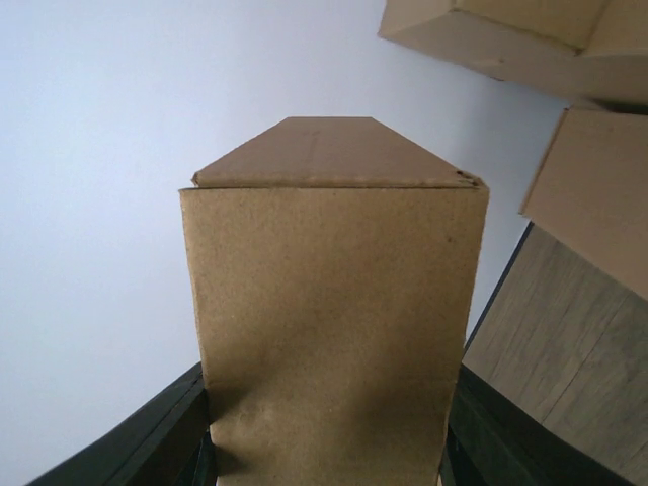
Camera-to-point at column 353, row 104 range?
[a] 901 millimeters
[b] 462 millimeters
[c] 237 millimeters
b
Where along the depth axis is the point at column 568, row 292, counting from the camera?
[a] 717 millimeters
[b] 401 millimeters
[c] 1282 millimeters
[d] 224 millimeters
b
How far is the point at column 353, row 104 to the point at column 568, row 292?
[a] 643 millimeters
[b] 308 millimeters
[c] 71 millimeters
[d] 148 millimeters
b
